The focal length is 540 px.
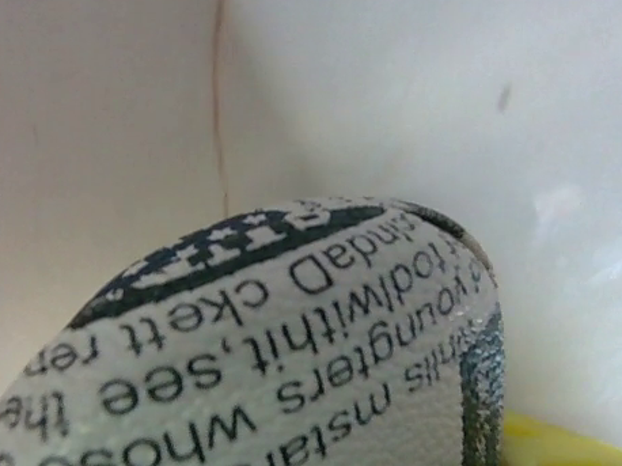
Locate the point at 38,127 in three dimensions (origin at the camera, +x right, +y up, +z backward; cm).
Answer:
(-4.3, 1.7, -8.2)

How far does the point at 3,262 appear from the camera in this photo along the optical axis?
0.093 meters

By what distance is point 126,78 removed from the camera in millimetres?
78

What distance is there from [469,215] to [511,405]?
0.040 meters

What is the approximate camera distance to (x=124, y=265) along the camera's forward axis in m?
0.092

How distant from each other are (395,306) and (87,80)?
5.6 cm

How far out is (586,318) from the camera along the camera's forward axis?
9.2 cm

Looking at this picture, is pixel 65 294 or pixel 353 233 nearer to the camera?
pixel 353 233

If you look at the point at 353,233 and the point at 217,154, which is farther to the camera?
the point at 217,154

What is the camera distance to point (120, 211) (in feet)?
0.286

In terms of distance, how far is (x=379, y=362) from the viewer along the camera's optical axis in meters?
0.057

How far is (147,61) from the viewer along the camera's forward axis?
77 millimetres

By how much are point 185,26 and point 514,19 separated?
0.147 feet

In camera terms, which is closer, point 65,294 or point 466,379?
point 466,379

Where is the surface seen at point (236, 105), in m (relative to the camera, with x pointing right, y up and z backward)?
(-0.011, 0.019, -0.079)

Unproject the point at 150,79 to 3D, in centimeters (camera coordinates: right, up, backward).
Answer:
(-2.4, 2.3, -7.8)

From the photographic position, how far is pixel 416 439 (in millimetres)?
59

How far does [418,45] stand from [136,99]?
0.042 m

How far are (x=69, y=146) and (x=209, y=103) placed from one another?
0.079 ft

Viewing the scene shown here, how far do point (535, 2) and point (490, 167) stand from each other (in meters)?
0.023

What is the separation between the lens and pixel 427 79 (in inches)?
3.01
